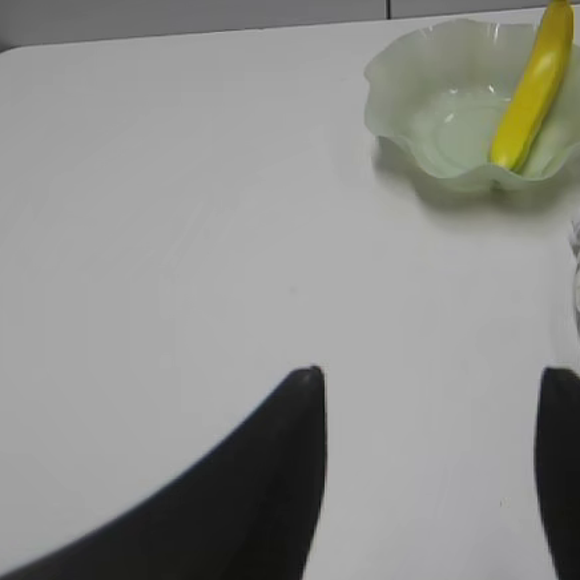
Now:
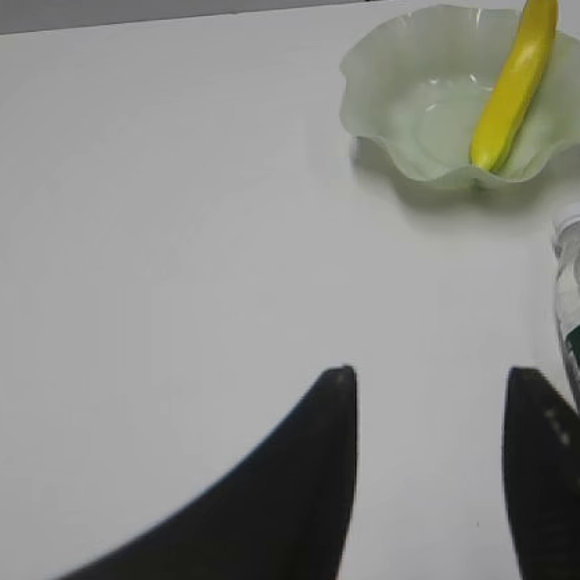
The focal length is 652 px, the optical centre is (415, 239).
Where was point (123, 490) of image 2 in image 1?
[147, 466]
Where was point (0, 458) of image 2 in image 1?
[27, 434]
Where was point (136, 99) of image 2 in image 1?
[166, 105]
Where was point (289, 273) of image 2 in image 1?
[312, 266]
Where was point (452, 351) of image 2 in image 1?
[472, 341]
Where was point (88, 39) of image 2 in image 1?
[121, 50]
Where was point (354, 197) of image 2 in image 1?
[376, 197]
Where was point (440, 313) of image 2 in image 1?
[460, 305]
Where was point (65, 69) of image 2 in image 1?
[99, 77]
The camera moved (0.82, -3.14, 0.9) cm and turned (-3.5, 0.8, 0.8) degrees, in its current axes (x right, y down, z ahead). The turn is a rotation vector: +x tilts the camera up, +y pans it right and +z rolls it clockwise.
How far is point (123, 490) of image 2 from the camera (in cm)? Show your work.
Same point in image 1: (147, 466)
Lens distortion: small
Without the rotation = (147, 466) rotated by (3.5, -0.8, -0.8) degrees = (144, 427)
Shift in y = 427 - 490 = -63 px
Pixels from centre = 427 - 239 = 188 px
Depth = (focal length × move down - pixels from centre × move ahead) / shift = (652 × (-3.14) - 188 × 0.9) / (-63) = (-2047.28 - 169.2) / (-63) = -2216.48 / (-63) = 35.2 cm
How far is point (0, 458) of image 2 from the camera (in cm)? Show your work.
Same point in image 1: (27, 434)
Lens distortion: small
Without the rotation = (27, 434) rotated by (3.5, -0.8, -0.8) degrees = (24, 398)
Shift in y = 398 - 458 = -60 px
Pixels from centre = 398 - 239 = 159 px
Depth = (focal length × move down - pixels from centre × move ahead) / shift = (652 × (-3.14) - 159 × 0.9) / (-60) = (-2047.28 - 143.1) / (-60) = -2190.38 / (-60) = 36.5 cm
